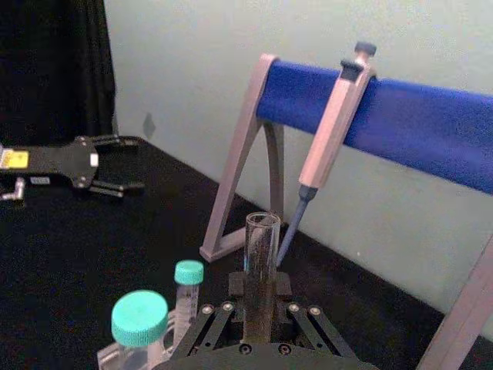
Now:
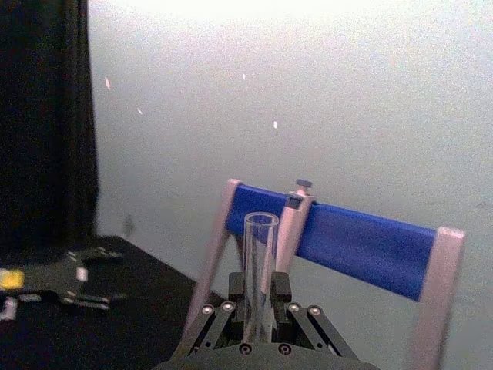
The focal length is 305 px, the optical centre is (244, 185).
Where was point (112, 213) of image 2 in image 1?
[131, 111]
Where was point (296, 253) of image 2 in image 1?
[345, 142]
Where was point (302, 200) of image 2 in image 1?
[361, 70]
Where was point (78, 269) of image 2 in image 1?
[91, 155]
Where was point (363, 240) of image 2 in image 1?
[440, 122]
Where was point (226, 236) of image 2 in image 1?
[256, 125]
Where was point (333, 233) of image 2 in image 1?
[396, 116]
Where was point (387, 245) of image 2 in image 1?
[474, 128]
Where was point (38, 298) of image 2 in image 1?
[48, 181]
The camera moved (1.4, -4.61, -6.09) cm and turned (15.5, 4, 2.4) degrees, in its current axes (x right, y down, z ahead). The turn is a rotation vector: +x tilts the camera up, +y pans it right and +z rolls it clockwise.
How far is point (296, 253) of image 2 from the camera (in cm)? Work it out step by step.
Match in image 1: (345, 142)
Lens distortion: small
Corrected for the turn = (345, 142) rotated by (-15.5, -4, -2.4) degrees = (321, 221)
Disparity in y = 221 - 253 = -32 px
Pixels from centre = 221 - 185 = 36 px
Depth = (focal length · move down - pixels from centre · move ahead) / disparity = (305 · (-4.61) - 36 · (-6.09)) / (-32) = (-1406.05 - (-219.24)) / (-32) = -1186.81 / (-32) = 37.1 cm
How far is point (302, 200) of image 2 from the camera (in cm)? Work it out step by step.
Match in image 1: (361, 70)
Lens distortion: small
Corrected for the turn = (361, 70) rotated by (-15.5, -4, -2.4) degrees = (328, 155)
Disparity in y = 155 - 200 = -45 px
Pixels from centre = 155 - 185 = -30 px
Depth = (focal length · move down - pixels from centre · move ahead) / disparity = (305 · (-4.61) - (-30) · (-6.09)) / (-45) = (-1406.05 - 182.7) / (-45) = -1588.75 / (-45) = 35.3 cm
